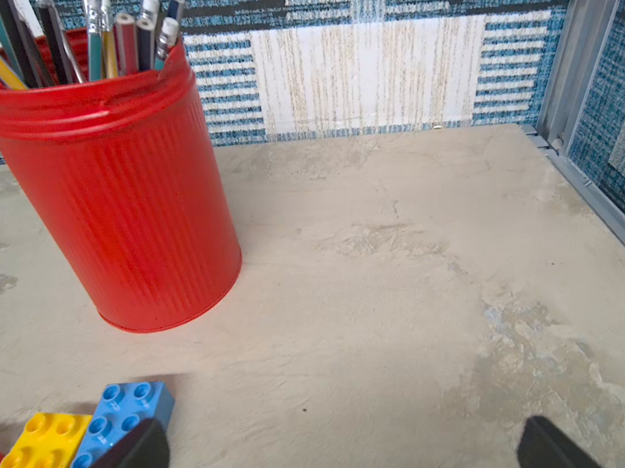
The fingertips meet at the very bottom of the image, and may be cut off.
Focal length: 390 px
Does the end effector need a leftward or rightward shift to align with the red pen cup?

The red pen cup? left.

How far does the hand have to reach forward to get level with the red pen cup, in cm?

12.2 centimetres.

